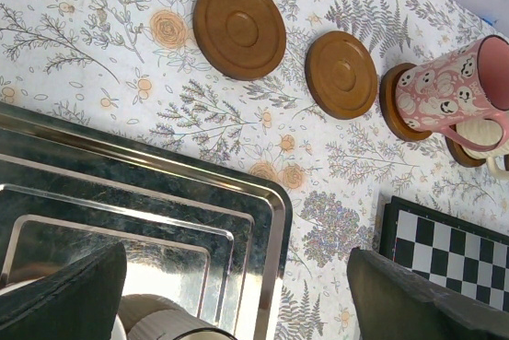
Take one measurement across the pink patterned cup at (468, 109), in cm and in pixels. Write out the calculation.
Physical size: about 12.6 cm
Opposite edges: (444, 54), (486, 151)
Size in the image = sqrt((486 - 444)^2 + (151 - 54)^2) = 106 px
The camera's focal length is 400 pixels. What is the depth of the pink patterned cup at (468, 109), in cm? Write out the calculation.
Depth = focal length * physical size / size in the image = 400 * 12.6 / 106 = 47.5 cm
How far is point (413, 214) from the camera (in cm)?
52.2
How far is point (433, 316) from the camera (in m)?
0.086
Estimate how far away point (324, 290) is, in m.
0.472
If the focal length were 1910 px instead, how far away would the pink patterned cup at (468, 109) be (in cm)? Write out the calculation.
Depth = focal length * physical size / size in the image = 1910 * 12.6 / 106 = 227.0 cm
